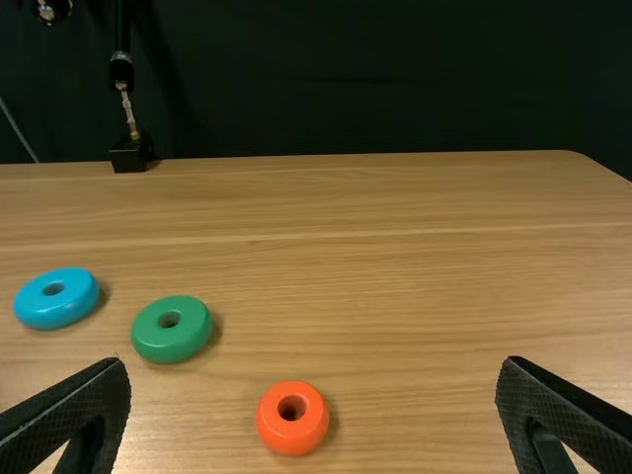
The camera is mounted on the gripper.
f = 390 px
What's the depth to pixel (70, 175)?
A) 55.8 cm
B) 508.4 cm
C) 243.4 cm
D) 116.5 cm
A) 55.8 cm
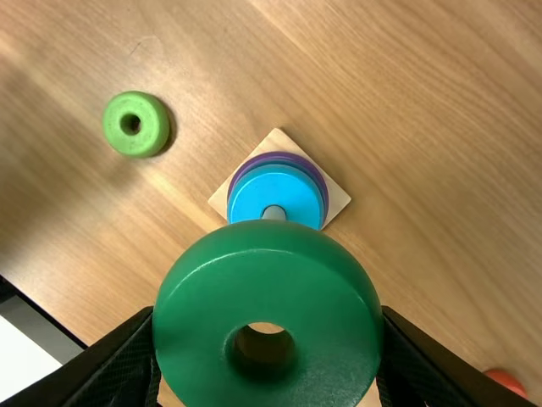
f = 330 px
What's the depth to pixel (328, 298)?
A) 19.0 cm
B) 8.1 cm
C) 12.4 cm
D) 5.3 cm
B) 8.1 cm
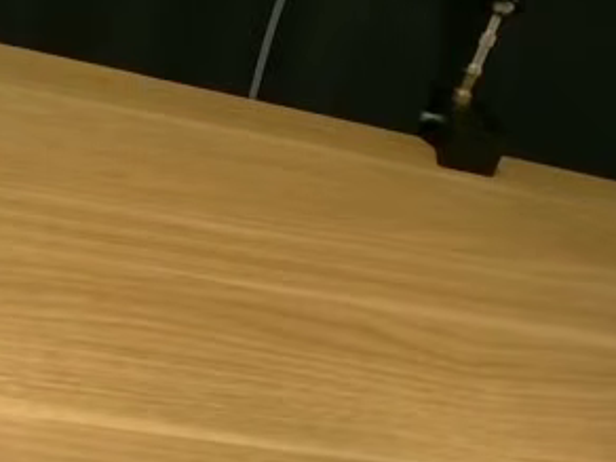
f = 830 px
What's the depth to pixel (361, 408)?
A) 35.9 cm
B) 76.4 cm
A) 35.9 cm
